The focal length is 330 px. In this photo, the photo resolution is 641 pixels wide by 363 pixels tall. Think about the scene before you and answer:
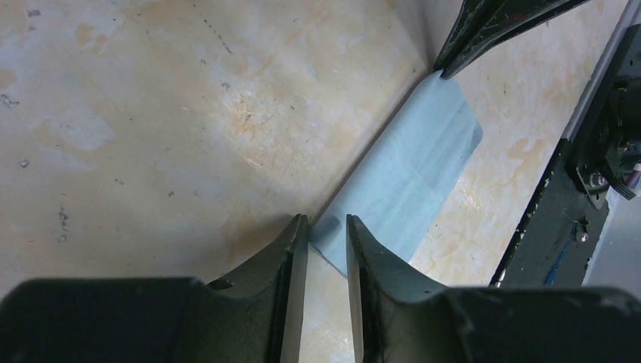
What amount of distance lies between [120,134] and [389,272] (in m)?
0.102

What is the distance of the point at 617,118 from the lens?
300mm

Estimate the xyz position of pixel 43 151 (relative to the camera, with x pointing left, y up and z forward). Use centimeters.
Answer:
(9.1, 1.0, 10.4)

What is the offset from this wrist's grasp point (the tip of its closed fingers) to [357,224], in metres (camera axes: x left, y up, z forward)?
(-0.013, 0.002, -0.020)

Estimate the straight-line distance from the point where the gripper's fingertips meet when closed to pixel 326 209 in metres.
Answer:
0.014

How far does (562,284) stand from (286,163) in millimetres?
288

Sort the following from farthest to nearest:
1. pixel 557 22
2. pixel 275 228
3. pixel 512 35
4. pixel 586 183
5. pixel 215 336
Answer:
pixel 586 183 → pixel 557 22 → pixel 512 35 → pixel 275 228 → pixel 215 336

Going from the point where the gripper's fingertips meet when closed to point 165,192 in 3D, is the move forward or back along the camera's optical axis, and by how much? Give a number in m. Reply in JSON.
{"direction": "back", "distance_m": 0.026}

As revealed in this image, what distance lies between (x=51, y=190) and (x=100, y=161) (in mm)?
17

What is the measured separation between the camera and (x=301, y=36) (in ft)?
0.489

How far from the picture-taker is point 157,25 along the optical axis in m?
0.119

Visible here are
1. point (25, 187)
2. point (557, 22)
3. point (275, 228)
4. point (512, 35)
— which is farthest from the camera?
point (557, 22)

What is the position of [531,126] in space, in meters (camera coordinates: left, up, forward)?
(-0.164, 0.044, 0.258)

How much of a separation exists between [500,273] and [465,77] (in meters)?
0.149

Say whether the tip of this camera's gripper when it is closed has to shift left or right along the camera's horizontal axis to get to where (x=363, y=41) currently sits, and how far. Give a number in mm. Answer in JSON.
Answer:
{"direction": "right", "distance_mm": 19}

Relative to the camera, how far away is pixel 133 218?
0.389ft

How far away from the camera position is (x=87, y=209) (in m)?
0.111

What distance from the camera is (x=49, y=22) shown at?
103mm

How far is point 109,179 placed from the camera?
11.4cm

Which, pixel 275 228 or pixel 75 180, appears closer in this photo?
pixel 75 180

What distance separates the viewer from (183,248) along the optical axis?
128mm

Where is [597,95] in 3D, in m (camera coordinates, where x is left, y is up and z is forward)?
(-0.259, 0.082, 0.308)

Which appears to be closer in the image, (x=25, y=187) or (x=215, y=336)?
(x=215, y=336)

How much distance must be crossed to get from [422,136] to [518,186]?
120 mm

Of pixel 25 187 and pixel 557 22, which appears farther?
pixel 557 22

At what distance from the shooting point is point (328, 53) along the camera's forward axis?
0.157 meters

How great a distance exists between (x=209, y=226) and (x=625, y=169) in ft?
1.247
